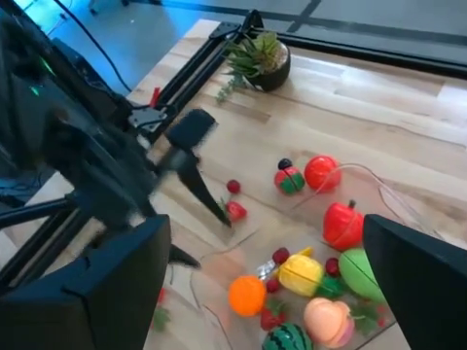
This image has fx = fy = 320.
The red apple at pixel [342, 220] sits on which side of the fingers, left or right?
right
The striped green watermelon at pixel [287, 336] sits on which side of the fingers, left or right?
right
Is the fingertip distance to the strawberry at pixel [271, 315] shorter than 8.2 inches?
no
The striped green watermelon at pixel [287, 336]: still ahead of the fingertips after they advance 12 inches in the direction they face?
no
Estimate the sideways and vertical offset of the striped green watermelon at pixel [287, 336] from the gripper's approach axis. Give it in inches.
1.4 to the right, then 9.5 down
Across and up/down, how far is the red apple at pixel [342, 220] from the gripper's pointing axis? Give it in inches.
4.5 to the right, then 5.6 down
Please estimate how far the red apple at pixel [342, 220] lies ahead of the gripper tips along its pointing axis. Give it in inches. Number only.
10.5
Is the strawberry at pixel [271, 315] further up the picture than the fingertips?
no
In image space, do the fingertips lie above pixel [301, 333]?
yes
